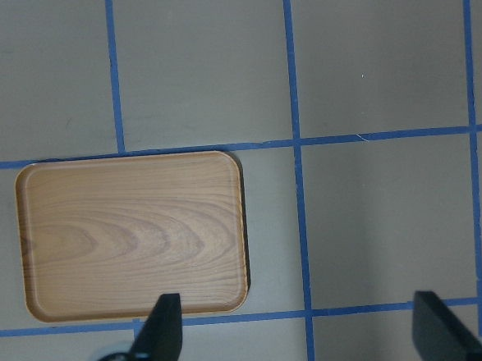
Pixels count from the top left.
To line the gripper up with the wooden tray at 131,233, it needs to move eight inches left.
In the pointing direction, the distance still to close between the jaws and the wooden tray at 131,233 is fourteen inches.
